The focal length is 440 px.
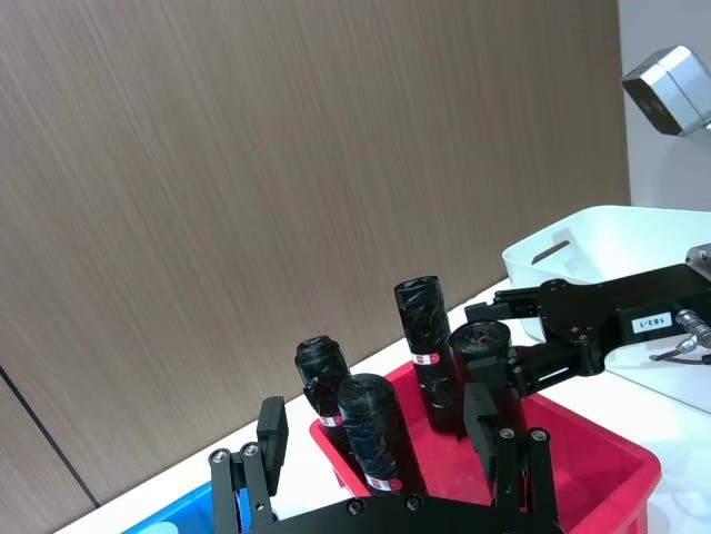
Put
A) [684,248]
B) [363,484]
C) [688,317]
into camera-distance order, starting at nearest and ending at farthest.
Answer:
[688,317] → [363,484] → [684,248]

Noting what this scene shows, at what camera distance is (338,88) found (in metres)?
0.55

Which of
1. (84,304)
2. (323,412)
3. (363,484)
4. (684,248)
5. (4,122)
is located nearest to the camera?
(363,484)

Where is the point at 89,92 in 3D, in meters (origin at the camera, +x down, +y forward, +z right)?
(-0.170, 0.439, -0.271)

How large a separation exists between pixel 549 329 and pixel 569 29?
0.64 metres

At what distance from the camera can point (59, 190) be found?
1.447 feet

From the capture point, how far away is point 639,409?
16.49 inches

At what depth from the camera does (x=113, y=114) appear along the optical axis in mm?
451

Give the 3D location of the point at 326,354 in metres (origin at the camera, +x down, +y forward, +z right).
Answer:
(0.081, 0.378, -0.027)

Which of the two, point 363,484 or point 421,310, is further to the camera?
point 421,310

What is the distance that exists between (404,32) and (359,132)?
14.7 centimetres

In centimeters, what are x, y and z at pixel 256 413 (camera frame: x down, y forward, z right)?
(20.1, 57.6, -13.4)

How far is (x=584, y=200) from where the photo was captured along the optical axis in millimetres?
799

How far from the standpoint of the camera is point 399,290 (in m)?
0.43

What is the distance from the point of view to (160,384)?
0.51 meters

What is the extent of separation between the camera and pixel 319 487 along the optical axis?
445 millimetres

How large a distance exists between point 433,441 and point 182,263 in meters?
0.34

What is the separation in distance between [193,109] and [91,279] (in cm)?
21.5

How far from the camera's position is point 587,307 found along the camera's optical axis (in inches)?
10.72

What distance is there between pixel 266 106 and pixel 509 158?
39.5cm

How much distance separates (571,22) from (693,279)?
611 mm

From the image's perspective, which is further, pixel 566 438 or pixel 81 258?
pixel 81 258

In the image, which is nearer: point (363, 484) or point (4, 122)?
point (363, 484)
